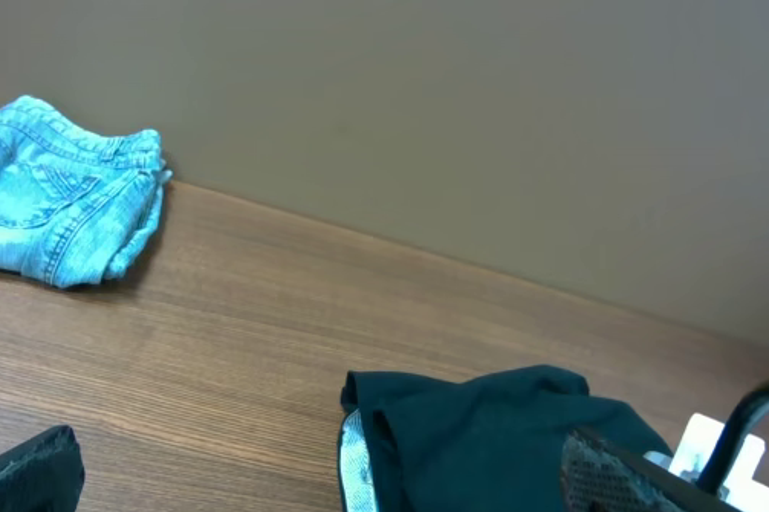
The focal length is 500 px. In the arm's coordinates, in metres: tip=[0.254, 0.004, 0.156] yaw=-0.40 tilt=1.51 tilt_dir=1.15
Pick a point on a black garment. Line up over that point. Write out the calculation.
Black garment: pixel (493, 443)
Spot straight below the gripper: below the image
Gap right in the image ≈ 0.165 m
Gap up in the image ≈ 0.171 m
Image right, in the arm's axes = (cos(yaw), sin(yaw)) = (cos(-0.40), sin(-0.40)) = (0.921, -0.389)
Image up, in the arm's axes = (-sin(yaw), cos(yaw)) = (0.389, 0.921)
Move = gap right × image right + gap up × image up = 0.165 × (0.921, -0.389) + 0.171 × (0.389, 0.921) = (0.218, 0.093) m
Target = tip + move = (0.254, 0.004) + (0.218, 0.093) = (0.472, 0.097) m
Length of the move = √(0.218² + 0.093²) = 0.237 m
Lined up to begin with (within 0.02 m)? 0.237 ≥ 0.02, so no
